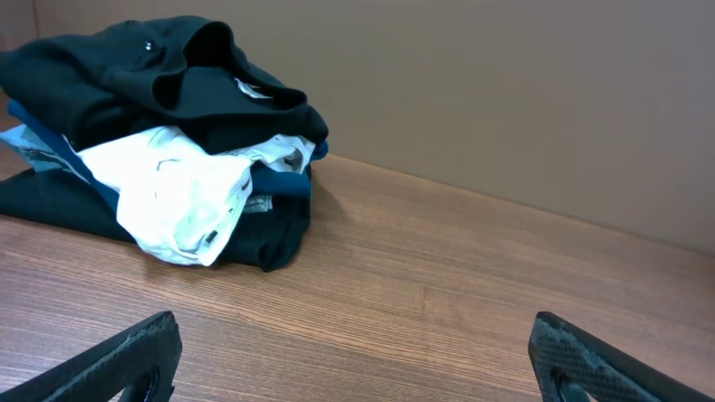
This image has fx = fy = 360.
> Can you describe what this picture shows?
A pile of black, white and blue fabric items sits on a brown wood-grain surface by a plain wall, with two dark gripper fingers at the bottom edge.
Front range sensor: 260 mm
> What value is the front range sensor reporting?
The front range sensor is reporting 260 mm.
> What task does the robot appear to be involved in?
It seems to be handling or sorting a pile of clothes on a wooden surface.
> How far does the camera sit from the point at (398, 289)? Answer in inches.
14.6 inches
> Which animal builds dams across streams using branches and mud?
The beaver
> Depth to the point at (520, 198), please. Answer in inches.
25.2 inches
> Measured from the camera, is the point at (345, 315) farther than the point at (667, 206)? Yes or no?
No
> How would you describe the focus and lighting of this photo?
Fairly sharp, with soft, even lighting
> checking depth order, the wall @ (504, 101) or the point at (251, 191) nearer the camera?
The point at (251, 191)
